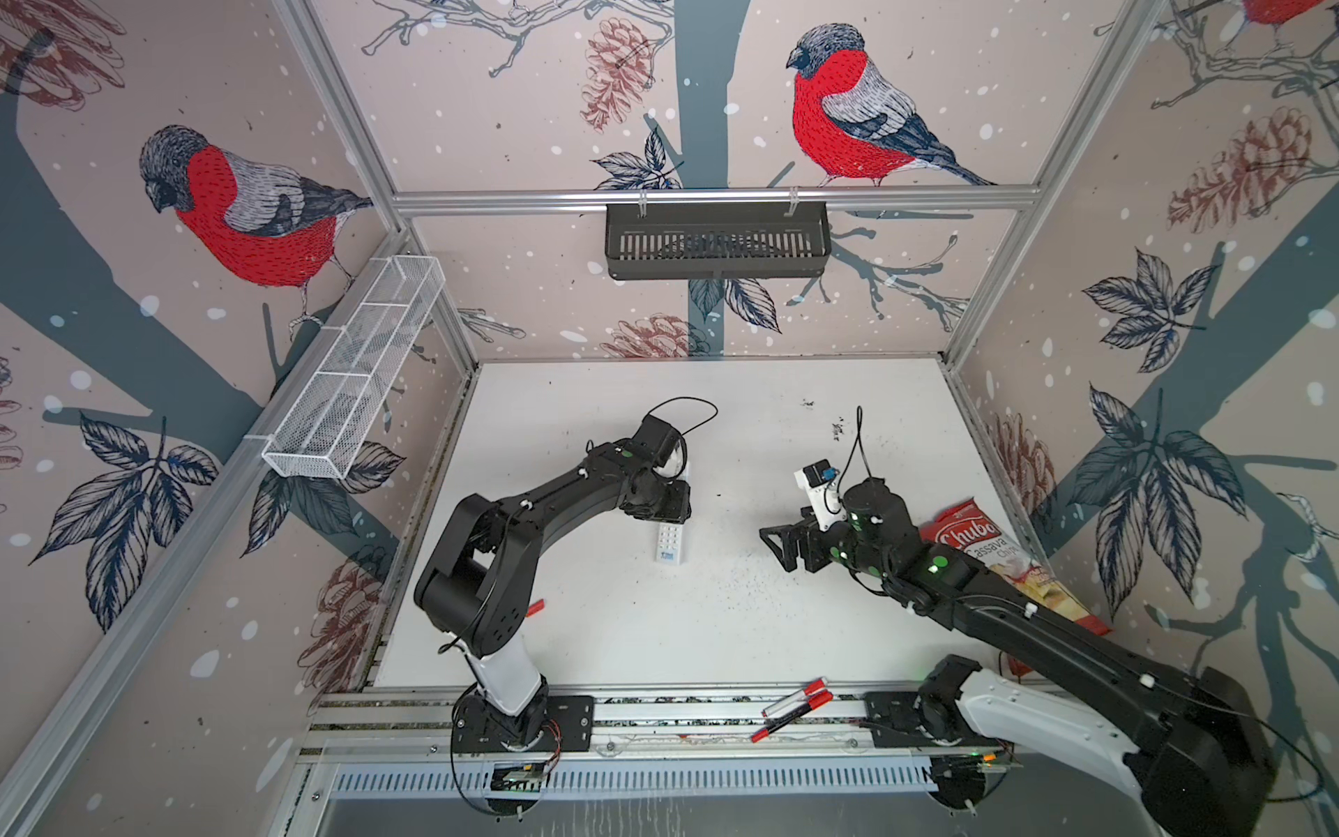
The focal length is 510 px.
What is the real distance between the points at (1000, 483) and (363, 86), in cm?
139.4
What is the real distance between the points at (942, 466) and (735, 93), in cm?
81.5
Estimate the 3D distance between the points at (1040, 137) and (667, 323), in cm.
79.5
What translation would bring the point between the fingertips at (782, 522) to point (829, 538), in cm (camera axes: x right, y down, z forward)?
4.4, -0.2, -10.8
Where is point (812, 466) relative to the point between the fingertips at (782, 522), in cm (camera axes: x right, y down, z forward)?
2.4, -10.0, -9.9
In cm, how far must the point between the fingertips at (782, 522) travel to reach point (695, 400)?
23.8
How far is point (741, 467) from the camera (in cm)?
106.5
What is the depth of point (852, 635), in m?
0.83
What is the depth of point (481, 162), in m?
0.94
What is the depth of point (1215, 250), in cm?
62.6
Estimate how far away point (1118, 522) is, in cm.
78.5
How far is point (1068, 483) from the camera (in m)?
0.88
